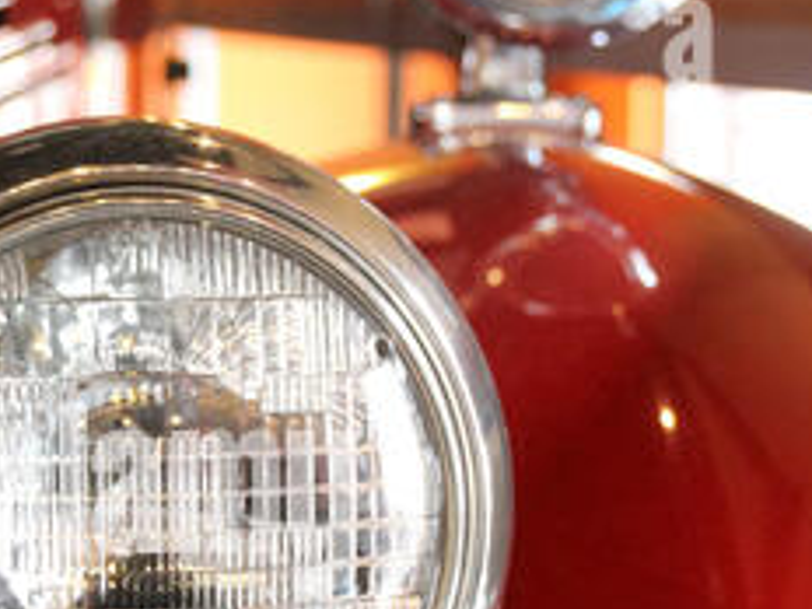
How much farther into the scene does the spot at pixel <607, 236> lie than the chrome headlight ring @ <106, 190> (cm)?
~29.0 cm
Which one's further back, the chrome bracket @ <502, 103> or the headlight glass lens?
the chrome bracket
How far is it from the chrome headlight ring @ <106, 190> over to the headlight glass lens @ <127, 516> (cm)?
~9.0 cm
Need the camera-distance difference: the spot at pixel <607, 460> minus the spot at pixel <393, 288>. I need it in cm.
~20.3 cm
